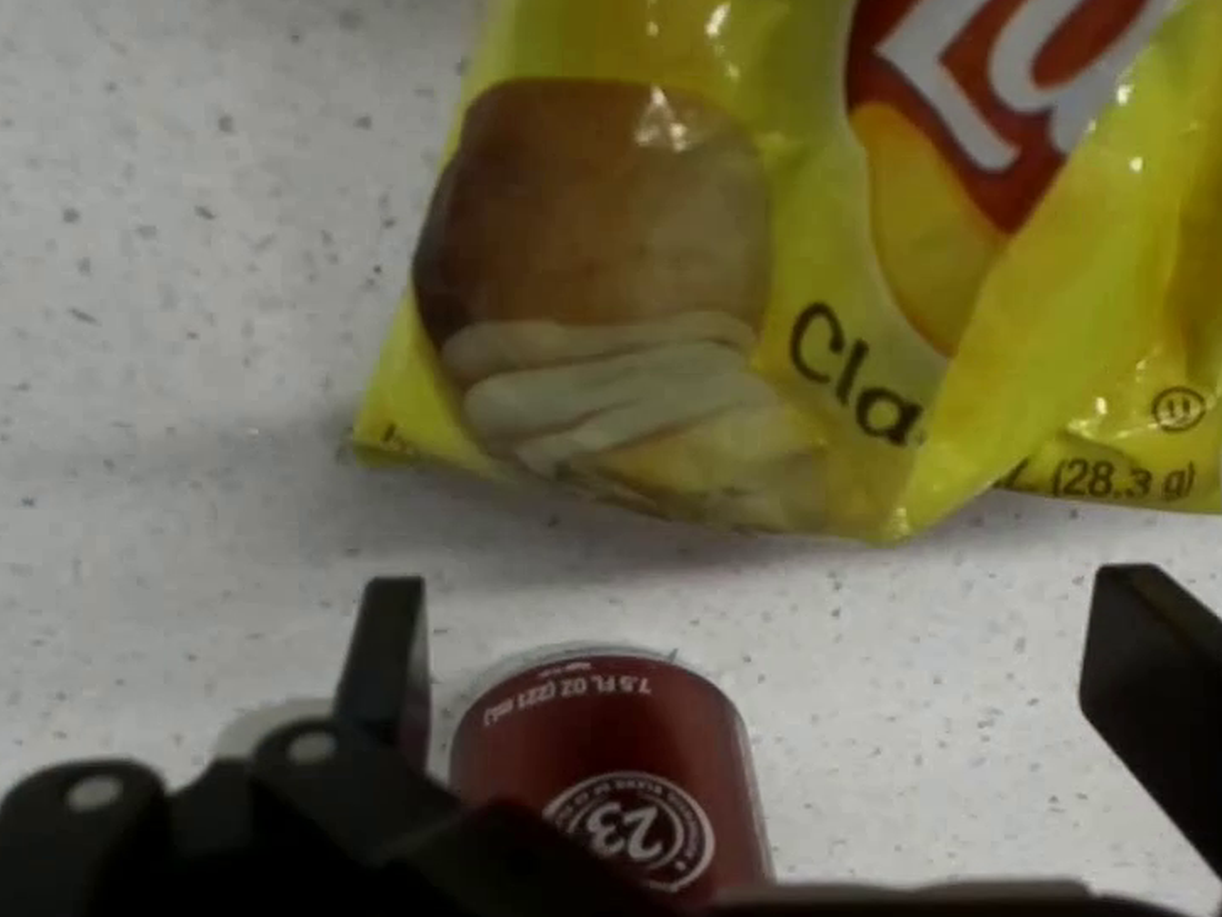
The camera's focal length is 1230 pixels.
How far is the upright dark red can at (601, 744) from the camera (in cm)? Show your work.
Actual size: about 5.4 cm
Edges: (485, 689), (764, 823)
Apparent size = sqrt((764 - 485)^2 + (823 - 689)^2) = 310 px
Distance = focal length * actual size / apparent size = 1230 * 5.4 / 310 = 21.4 cm
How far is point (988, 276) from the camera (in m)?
0.11
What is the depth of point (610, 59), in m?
0.12
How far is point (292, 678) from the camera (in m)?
0.23
